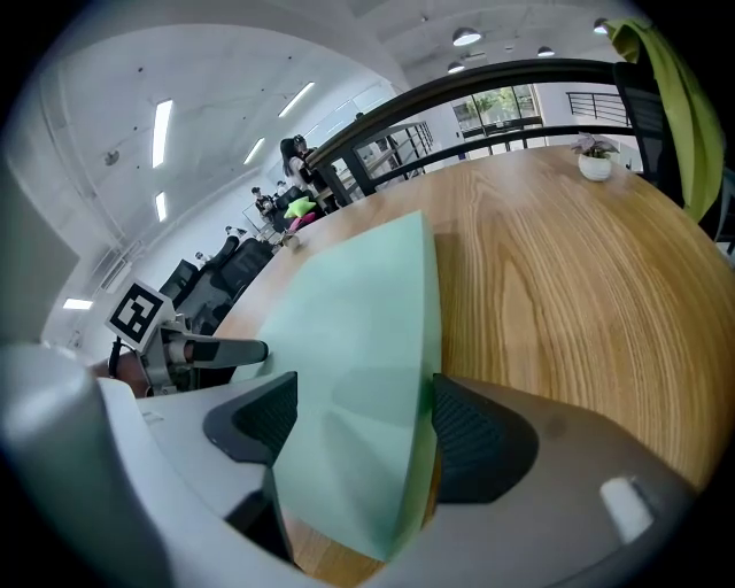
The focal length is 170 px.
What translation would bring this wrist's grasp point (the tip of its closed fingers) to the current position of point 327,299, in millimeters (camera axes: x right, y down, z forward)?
(-26, -45, 40)

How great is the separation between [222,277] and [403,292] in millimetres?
1228

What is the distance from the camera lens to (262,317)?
0.366 metres

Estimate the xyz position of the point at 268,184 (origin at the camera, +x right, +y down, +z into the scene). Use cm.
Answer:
(-347.0, -373.0, 507.5)

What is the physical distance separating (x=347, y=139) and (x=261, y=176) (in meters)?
6.543

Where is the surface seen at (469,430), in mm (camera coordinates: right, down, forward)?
(39, 53, 49)

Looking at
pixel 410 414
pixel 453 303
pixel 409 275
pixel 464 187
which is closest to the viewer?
pixel 410 414

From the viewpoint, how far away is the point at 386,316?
0.370ft

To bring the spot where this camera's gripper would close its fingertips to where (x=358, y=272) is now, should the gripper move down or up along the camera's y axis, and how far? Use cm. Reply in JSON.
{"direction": "up", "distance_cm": 6.8}

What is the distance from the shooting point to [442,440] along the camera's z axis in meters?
0.062

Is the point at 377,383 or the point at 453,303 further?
the point at 453,303

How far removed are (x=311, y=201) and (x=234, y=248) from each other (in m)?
1.024

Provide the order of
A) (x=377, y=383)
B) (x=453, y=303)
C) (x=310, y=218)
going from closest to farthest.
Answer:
(x=377, y=383), (x=453, y=303), (x=310, y=218)

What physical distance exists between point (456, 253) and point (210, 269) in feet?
4.262

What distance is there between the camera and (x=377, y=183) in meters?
0.654

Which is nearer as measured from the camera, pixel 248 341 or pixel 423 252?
pixel 423 252

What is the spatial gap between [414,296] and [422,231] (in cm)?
6.9

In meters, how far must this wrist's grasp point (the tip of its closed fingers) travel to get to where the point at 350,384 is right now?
0.011

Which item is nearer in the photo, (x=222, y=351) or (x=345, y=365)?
(x=345, y=365)

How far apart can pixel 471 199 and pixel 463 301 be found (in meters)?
0.223

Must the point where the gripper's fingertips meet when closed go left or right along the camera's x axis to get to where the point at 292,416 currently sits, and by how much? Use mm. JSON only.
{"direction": "left", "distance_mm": 32}

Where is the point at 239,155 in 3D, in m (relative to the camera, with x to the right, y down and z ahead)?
(-3.827, -4.050, 3.709)

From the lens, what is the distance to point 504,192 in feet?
0.742

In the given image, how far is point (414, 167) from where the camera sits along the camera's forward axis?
1.848 feet

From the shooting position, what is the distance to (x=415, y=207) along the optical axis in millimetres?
343

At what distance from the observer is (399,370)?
9.1cm

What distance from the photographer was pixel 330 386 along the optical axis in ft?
0.331
